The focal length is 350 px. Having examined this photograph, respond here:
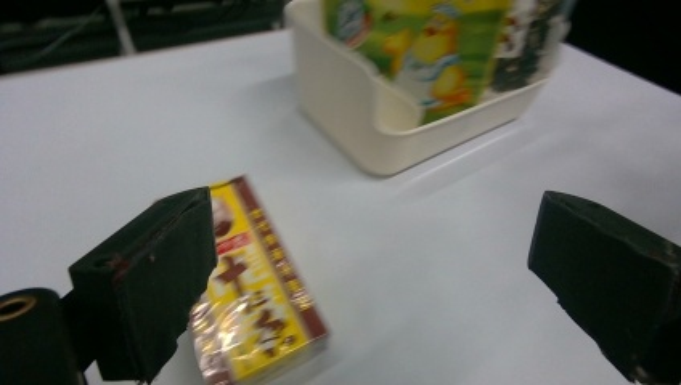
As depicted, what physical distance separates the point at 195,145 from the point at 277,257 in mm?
144

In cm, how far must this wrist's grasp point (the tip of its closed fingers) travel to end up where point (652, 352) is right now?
7.2

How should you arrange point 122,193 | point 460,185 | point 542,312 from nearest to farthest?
point 542,312, point 122,193, point 460,185

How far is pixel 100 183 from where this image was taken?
24.5cm

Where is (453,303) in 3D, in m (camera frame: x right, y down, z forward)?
(0.069, 0.067, 0.211)

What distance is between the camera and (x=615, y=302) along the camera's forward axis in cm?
6.6

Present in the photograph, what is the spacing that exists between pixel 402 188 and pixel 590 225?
0.669 feet

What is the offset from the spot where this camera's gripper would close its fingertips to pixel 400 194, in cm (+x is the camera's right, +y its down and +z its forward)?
(3.7, -0.6, 15.7)

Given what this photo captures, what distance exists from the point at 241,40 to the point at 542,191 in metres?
0.37

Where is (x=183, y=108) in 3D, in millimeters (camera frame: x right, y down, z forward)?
(-143, -77, 316)

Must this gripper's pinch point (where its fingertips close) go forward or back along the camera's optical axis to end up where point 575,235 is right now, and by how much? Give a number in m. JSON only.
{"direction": "back", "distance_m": 0.039}

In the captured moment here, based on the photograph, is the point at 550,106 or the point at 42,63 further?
the point at 42,63

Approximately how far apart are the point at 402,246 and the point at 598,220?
168 mm

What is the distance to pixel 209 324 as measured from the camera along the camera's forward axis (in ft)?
0.54

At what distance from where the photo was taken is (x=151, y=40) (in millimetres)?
1674

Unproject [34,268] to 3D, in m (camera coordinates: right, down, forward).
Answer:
(-0.175, 0.043, 0.198)

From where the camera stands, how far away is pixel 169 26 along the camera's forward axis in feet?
5.89

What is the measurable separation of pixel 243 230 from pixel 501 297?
165 mm

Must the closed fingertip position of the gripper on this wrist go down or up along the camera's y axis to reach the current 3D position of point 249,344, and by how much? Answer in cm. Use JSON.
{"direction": "down", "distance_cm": 6.3}

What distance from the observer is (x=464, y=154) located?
1.028ft

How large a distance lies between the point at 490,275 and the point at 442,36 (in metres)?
0.17

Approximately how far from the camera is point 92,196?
0.24 meters

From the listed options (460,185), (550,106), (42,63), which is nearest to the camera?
(460,185)

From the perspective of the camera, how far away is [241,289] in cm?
17.8

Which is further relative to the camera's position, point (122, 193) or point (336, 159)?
point (336, 159)

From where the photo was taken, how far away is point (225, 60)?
0.39 metres

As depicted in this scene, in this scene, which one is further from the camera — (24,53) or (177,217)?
(24,53)
